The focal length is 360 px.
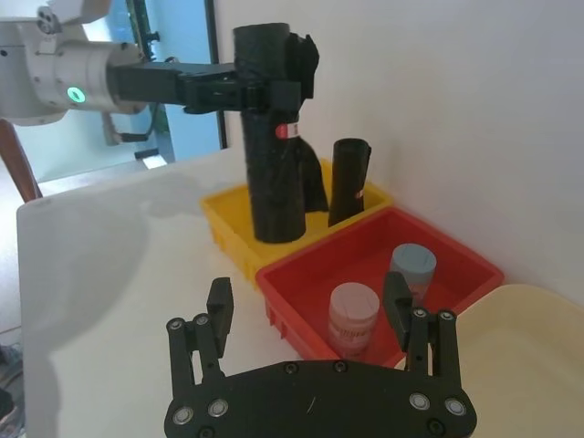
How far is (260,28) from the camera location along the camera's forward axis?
0.766 ft

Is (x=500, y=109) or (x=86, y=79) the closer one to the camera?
(x=86, y=79)

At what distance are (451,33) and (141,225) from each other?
20.11 inches

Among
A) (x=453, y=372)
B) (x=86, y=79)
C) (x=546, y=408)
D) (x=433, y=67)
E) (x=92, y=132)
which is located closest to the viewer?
(x=453, y=372)

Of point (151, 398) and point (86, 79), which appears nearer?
point (86, 79)

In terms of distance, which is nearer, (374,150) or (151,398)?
(151,398)

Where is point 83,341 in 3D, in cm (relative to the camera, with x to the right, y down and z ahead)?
(-25.1, 14.7, 42.3)

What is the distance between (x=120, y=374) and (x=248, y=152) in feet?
0.966

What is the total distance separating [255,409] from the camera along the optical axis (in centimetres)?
10.1

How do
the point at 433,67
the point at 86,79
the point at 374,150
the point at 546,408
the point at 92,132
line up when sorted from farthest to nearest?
the point at 92,132 > the point at 374,150 > the point at 433,67 > the point at 546,408 > the point at 86,79

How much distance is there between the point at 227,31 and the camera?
2.681 ft

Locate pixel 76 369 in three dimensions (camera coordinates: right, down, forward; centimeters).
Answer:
(-24.3, 16.8, 39.6)

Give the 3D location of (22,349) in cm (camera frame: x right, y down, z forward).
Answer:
(-31.8, 15.4, 41.6)

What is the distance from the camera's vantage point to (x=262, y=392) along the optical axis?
0.348ft

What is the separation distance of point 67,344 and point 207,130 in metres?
0.906

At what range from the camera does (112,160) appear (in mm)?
2283

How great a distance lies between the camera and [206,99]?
0.791 feet

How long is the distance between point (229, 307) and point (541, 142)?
0.361 m

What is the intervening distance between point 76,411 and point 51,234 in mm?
320

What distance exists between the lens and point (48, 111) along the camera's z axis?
12.31 inches

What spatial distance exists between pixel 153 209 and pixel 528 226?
1.807 feet

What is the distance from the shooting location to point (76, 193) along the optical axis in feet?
2.150

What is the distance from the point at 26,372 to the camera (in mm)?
393
